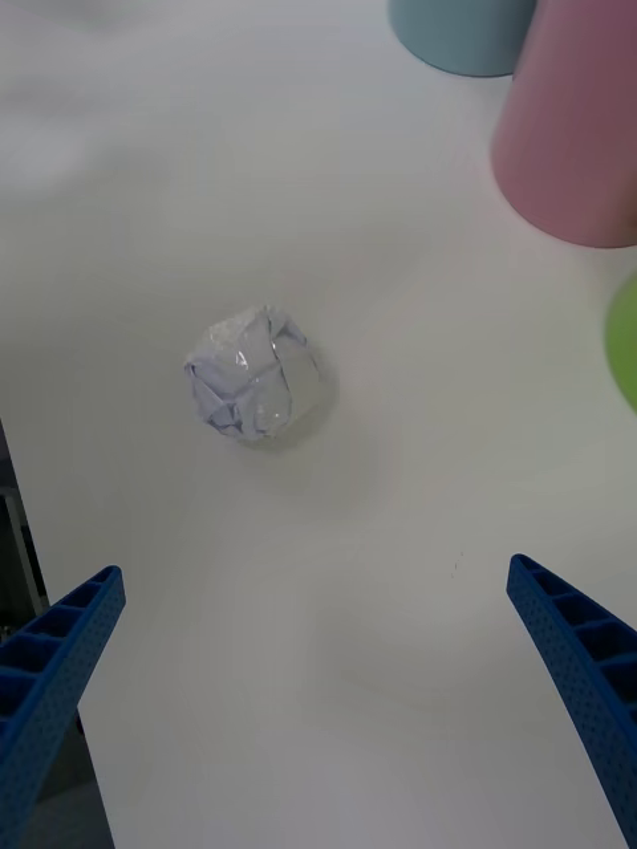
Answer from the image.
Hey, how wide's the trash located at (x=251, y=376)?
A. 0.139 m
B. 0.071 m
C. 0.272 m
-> B.
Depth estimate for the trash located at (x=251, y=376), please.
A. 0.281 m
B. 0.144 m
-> A.
